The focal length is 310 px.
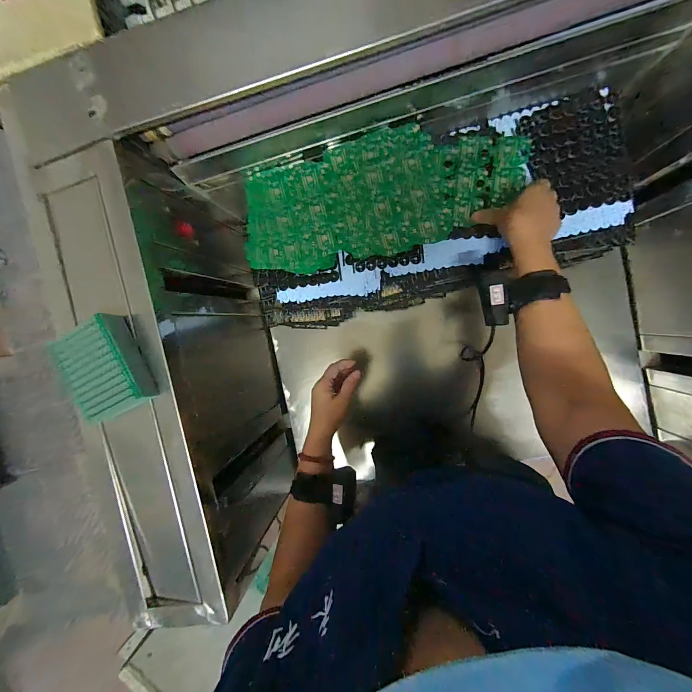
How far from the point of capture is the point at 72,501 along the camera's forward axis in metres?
2.12

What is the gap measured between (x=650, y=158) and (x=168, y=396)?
770 millimetres

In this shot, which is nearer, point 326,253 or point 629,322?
point 326,253

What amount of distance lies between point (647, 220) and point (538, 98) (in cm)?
26.4

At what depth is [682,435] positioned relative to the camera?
1.770 feet

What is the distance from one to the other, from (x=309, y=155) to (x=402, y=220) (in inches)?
7.13

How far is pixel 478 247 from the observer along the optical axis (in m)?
0.52

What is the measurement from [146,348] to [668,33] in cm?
76.4

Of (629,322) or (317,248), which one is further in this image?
(629,322)

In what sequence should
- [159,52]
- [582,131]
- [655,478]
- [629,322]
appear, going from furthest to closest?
[629,322], [582,131], [159,52], [655,478]

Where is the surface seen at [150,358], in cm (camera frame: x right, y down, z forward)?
(-23.7, 1.5, 38.1)

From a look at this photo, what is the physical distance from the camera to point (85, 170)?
1.261ft

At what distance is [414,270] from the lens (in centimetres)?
55.5

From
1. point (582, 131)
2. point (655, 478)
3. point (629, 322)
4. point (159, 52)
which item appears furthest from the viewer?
point (629, 322)

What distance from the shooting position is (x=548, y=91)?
0.47 metres

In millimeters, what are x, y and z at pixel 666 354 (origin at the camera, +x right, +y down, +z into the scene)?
(563, 15, 552)

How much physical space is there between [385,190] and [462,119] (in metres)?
0.19

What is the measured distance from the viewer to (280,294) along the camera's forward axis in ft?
1.90

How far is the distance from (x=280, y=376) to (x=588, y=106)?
0.70 meters

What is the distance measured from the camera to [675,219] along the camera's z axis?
47.4 centimetres

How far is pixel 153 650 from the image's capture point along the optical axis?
68.8 centimetres

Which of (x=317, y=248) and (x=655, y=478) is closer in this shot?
(x=655, y=478)

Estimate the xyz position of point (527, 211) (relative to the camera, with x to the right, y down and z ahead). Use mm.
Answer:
(242, -179, 419)
